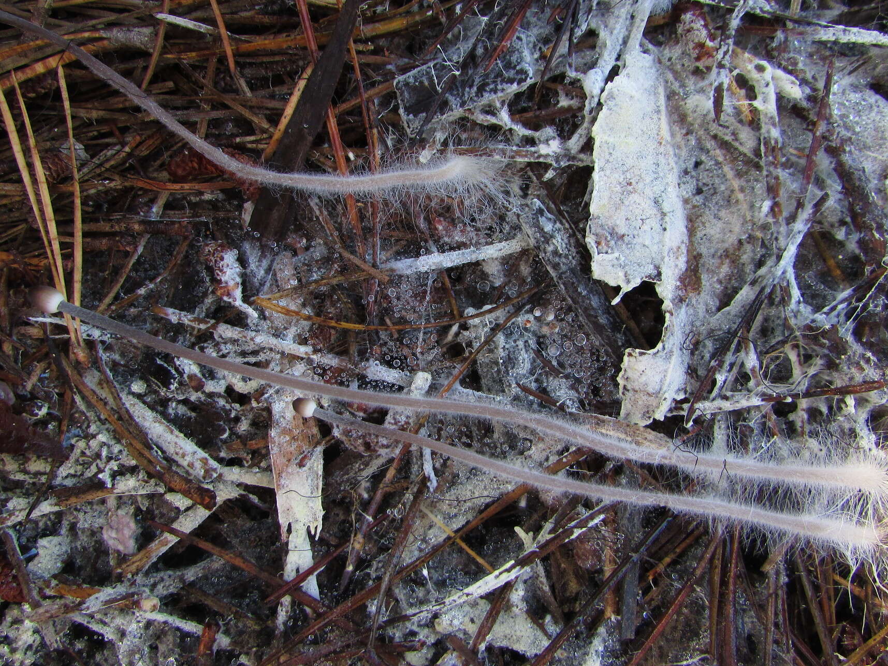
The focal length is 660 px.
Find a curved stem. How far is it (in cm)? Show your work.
Location: (535, 422)
Endpoints: (58, 307), (885, 492)
Span in the image = sqrt((885 - 58)**2 + (492 - 307)**2) = 847 px
Actual span ~ 11.8 cm
Depth = focal length * actual span / span in the image = 660 * 11.8 / 847 = 9.2 cm
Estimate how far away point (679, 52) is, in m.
0.093
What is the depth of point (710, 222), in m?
0.095
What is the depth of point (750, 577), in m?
0.096
